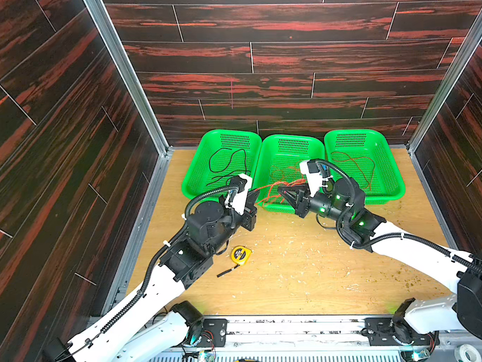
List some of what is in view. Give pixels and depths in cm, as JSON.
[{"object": "black cable", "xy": [245, 170], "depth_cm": 113.4}, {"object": "dark red cable", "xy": [369, 186], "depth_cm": 106.6}, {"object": "yellow tape measure", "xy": [240, 255], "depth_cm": 88.5}]
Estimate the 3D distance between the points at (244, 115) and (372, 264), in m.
0.757
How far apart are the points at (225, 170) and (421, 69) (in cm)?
85.6
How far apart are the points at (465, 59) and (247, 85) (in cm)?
77.0
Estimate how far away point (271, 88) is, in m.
0.998
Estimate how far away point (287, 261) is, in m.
0.892
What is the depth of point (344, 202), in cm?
58.4
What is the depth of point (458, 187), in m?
0.943
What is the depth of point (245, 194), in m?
0.599
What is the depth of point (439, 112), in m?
1.065
